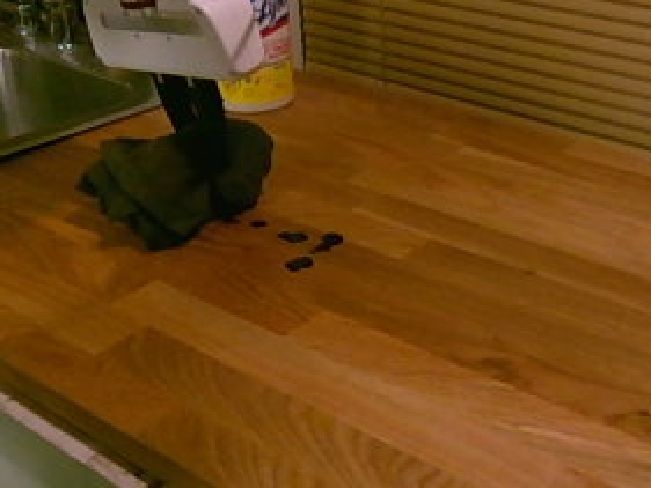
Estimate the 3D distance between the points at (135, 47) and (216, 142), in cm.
10.8
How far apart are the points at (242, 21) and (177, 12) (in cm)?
5.7
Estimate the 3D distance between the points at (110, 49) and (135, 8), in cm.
9.5
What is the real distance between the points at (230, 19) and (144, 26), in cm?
10.8
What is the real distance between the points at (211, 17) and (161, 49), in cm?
9.4
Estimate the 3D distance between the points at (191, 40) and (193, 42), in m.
0.003
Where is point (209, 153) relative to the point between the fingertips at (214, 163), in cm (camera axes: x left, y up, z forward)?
-0.2, 0.5, -2.5
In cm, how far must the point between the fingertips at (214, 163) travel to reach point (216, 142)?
3.2
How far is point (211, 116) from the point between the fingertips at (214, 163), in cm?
5.6
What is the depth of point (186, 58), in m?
0.78
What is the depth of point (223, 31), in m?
0.73
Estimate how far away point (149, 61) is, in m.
0.81
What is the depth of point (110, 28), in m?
0.83
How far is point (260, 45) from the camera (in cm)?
76.1
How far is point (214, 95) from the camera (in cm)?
82.4
